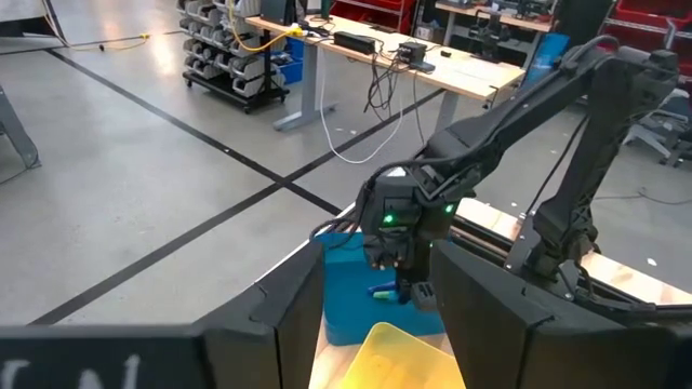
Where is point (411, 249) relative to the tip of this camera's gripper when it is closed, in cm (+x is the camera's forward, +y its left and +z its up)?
(35.9, -7.3, -5.0)

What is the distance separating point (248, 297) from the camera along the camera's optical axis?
0.226ft

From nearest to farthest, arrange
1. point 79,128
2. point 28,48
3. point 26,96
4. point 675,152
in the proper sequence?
1. point 79,128
2. point 26,96
3. point 675,152
4. point 28,48

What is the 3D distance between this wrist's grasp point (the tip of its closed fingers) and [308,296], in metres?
0.036

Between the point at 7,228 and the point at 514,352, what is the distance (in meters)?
2.467

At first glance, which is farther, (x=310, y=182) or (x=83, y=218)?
(x=310, y=182)

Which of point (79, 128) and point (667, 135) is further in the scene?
point (667, 135)

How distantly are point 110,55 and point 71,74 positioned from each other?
0.607 meters

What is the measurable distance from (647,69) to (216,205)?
2035mm

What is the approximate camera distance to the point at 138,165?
2.309 meters

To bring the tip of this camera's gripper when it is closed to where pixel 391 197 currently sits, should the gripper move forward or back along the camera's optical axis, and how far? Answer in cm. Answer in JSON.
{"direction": "forward", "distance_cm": 30.7}

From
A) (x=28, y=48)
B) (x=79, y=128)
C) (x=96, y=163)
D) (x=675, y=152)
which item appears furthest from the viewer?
(x=28, y=48)

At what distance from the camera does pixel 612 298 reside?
2.113 feet

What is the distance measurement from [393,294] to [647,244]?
2.444 meters

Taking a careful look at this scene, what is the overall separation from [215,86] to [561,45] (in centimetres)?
356.0

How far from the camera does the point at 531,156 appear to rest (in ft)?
9.854

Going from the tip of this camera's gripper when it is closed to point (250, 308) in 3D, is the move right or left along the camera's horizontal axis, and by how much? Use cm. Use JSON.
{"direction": "left", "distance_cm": 2.8}

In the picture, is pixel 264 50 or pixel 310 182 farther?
pixel 264 50

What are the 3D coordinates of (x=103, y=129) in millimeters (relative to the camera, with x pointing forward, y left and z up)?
(2626, 1862, 520)

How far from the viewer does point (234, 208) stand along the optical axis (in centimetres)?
207.8

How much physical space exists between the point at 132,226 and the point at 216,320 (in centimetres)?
214.5

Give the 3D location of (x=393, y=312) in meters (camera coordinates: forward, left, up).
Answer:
(0.584, -0.074, -0.193)

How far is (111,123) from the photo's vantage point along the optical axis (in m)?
2.696

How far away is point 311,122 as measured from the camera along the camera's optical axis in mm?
3089

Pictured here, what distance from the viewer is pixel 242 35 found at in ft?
8.954

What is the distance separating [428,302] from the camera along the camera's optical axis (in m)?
0.439

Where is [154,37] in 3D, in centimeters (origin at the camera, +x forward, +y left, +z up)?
(445.3, 250.4, 206.3)
